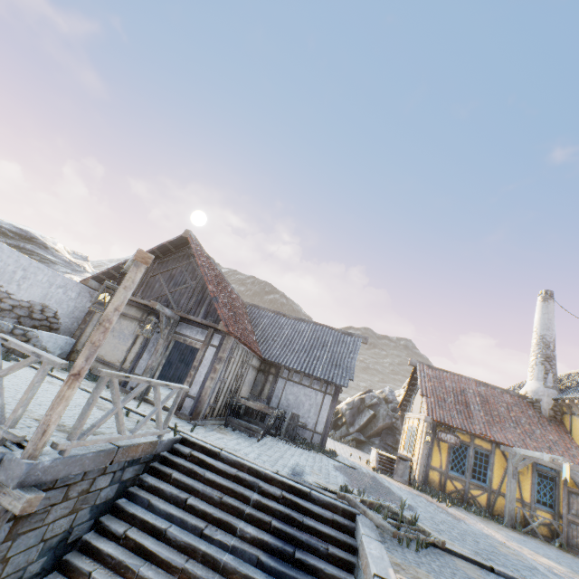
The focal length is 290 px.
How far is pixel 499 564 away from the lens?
20.6 ft

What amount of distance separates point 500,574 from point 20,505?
8225 mm

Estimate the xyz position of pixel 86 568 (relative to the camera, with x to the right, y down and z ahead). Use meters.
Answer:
(-3.14, 4.31, 4.47)

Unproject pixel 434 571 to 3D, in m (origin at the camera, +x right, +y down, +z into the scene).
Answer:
(2.40, 4.65, 4.78)

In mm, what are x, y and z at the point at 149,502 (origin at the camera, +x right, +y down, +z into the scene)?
(-2689, 4099, 5570)

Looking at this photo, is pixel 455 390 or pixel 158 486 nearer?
pixel 158 486

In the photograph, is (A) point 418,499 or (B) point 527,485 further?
(B) point 527,485

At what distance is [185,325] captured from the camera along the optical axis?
413 inches

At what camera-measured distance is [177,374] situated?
51.1 ft

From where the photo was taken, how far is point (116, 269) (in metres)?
10.8

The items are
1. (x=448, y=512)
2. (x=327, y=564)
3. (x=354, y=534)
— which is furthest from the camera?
(x=448, y=512)

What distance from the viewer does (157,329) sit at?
10539mm

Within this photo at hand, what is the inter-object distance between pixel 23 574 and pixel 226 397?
7415 mm

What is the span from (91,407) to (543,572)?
34.9 feet

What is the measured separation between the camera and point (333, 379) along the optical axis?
13477 millimetres

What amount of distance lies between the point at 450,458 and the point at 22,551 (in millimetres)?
14403

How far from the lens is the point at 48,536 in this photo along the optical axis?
4.15 metres

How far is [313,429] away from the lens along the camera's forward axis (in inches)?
532

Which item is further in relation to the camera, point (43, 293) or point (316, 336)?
point (316, 336)

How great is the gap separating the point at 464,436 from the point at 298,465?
887 cm

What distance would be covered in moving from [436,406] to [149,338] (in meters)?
13.0

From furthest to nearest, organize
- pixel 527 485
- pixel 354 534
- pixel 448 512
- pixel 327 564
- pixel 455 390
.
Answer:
pixel 455 390
pixel 527 485
pixel 448 512
pixel 354 534
pixel 327 564

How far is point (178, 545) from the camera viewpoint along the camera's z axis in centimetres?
505
